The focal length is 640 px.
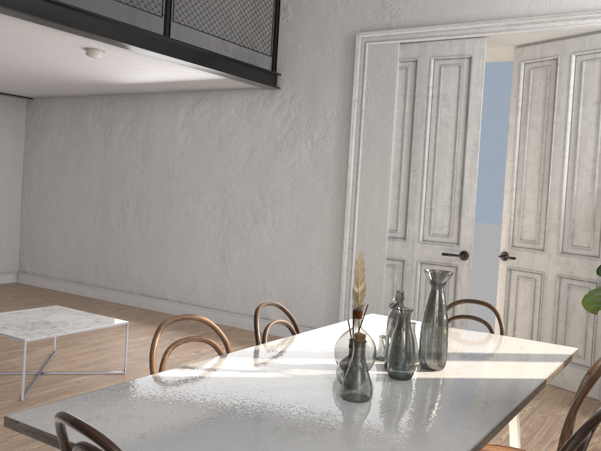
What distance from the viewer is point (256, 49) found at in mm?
6554

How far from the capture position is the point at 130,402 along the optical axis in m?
1.95

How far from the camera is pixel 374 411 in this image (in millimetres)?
1983

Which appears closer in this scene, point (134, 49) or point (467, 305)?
point (134, 49)

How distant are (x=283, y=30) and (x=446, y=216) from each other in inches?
98.4

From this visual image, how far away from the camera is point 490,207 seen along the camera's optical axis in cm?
4608

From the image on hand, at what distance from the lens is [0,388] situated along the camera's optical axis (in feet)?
14.4

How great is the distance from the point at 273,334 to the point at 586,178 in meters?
3.25

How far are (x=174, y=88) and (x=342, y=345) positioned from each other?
513 centimetres

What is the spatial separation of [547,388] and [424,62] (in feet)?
9.50

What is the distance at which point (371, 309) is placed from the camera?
586 cm

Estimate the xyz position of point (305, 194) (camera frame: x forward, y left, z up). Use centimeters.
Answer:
(625, -5, 30)

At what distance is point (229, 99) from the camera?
675 cm

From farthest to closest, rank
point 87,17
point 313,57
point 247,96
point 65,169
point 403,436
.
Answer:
point 65,169 > point 247,96 > point 313,57 > point 87,17 > point 403,436

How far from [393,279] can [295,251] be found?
3.45 ft

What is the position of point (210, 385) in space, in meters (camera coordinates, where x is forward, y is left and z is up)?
(2.16, 0.30, -0.53)

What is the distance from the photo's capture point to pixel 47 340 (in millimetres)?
5738

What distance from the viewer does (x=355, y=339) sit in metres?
2.08

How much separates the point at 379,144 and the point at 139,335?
9.40ft

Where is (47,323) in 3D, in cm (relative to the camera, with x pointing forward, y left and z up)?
(465, 180, -70)

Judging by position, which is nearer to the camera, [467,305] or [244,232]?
[467,305]

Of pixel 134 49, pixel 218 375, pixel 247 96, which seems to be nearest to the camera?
pixel 218 375

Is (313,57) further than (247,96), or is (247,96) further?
(247,96)
